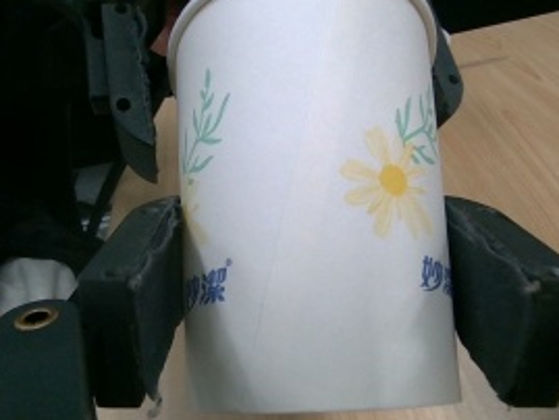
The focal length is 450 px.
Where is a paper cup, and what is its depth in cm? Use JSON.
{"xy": [321, 331], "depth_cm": 7.1}
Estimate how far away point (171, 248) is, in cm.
8.0
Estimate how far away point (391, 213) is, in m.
0.077
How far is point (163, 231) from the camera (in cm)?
8.1
